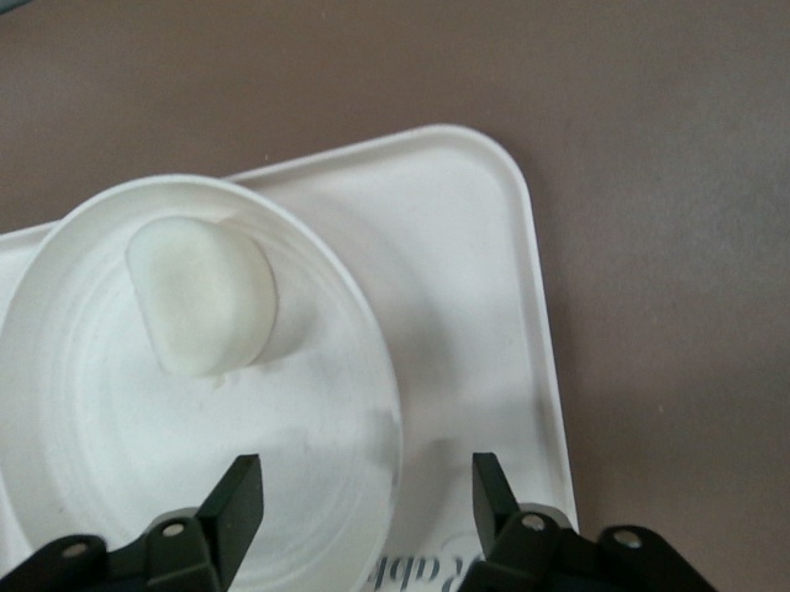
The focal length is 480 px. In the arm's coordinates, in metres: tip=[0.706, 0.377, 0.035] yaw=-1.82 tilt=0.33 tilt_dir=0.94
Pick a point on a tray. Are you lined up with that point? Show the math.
Tray: at (424, 210)
Going straight down, the gripper lands at: (394, 445)
Offset right in the picture: about 0.014 m
Offset up in the picture: about 0.094 m
Picture right, in the arm's axes = (cos(yaw), sin(yaw)) = (cos(-1.82), sin(-1.82)) = (-0.247, -0.969)
Picture up, in the arm's axes = (-sin(yaw), cos(yaw)) = (0.969, -0.247)
Move = offset right * picture right + offset up * picture up = 0.014 * (-0.247, -0.969) + 0.094 * (0.969, -0.247) = (0.088, -0.037) m
Goal = tip + move = (0.706, 0.377) + (0.088, -0.037) = (0.794, 0.340) m
Distance to move = sqrt(0.088^2 + (-0.037)^2) = 0.095 m
Lined up (within 0.02 m)? 0.095 >= 0.02, so no
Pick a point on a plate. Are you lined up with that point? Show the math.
Plate: at (114, 443)
Going straight down, the gripper lands at: (394, 445)
Offset right in the picture: about -0.142 m
Offset up in the picture: about -0.008 m
Picture right, in the arm's axes = (cos(yaw), sin(yaw)) = (cos(-1.82), sin(-1.82)) = (-0.247, -0.969)
Picture up, in the arm's axes = (-sin(yaw), cos(yaw)) = (0.969, -0.247)
Move = offset right * picture right + offset up * picture up = -0.142 * (-0.247, -0.969) + (-0.008) * (0.969, -0.247) = (0.027, 0.140) m
Goal = tip + move = (0.706, 0.377) + (0.027, 0.140) = (0.733, 0.517) m
Distance to move = sqrt(0.027^2 + 0.140^2) = 0.143 m
Lined up (within 0.02 m)? 0.143 >= 0.02, so no
